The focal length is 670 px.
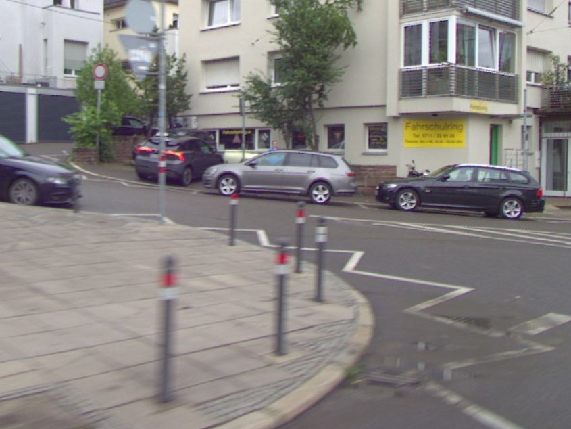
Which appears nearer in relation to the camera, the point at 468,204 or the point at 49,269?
the point at 49,269

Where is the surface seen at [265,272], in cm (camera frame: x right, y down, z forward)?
(-26, 67, 823)

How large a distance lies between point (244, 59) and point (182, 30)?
4.16m

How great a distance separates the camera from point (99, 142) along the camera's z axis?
24.9 meters

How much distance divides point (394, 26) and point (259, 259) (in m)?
16.4

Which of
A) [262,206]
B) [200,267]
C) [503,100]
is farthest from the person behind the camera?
[503,100]

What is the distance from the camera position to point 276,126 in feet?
88.7

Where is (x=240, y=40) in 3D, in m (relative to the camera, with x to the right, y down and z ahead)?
(-1.92, -7.03, 27.98)

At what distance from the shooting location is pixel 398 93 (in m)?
23.4

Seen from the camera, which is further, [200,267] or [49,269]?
[200,267]

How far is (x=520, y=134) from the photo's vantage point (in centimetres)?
2669

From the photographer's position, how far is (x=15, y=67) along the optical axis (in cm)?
3636

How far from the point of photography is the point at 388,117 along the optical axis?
24.2 metres

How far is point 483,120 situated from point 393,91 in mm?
3381

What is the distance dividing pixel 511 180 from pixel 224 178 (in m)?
7.84

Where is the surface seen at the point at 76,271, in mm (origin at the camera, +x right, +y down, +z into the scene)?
(-2299, 615, 7174)

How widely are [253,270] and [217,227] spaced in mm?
4010

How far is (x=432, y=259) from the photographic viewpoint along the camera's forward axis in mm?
10216

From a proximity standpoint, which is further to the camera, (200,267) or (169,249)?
(169,249)

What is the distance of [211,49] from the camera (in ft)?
95.3

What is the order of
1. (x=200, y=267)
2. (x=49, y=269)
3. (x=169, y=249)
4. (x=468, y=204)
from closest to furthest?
(x=49, y=269), (x=200, y=267), (x=169, y=249), (x=468, y=204)

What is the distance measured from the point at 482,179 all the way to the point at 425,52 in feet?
16.6

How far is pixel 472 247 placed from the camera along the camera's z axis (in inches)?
450
